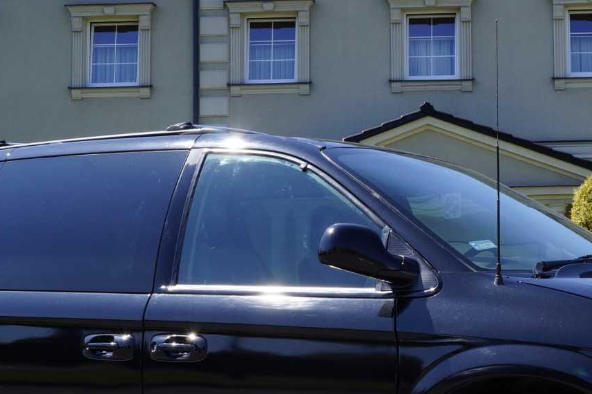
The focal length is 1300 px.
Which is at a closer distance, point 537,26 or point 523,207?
point 523,207

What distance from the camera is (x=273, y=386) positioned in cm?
535

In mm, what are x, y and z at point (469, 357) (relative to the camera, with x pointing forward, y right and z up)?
(4938, 662, -613)

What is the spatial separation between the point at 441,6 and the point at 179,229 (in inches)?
768

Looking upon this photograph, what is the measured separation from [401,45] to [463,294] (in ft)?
66.0

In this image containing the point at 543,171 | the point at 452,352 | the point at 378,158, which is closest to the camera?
the point at 452,352

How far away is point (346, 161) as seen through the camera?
5.76 meters

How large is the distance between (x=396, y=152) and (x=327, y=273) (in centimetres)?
113

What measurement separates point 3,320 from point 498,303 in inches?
96.6

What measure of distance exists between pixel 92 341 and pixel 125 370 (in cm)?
22

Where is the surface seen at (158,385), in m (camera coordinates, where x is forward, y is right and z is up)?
(5.63, -0.59, -0.81)

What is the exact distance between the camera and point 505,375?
192 inches

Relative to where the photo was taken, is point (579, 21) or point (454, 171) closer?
point (454, 171)

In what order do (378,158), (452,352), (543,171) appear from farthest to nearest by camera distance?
(543,171)
(378,158)
(452,352)

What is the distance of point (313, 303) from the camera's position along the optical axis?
5369mm

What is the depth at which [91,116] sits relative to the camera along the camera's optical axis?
25.8m

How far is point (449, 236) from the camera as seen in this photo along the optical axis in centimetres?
540

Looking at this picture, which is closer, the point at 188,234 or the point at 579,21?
the point at 188,234

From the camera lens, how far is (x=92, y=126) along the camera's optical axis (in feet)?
84.1

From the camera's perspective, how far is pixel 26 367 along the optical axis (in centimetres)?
605

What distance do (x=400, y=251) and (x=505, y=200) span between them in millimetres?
1056

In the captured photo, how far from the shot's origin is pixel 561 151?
23873mm

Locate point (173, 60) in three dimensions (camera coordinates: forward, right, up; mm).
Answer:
(25674, -2372, 2640)
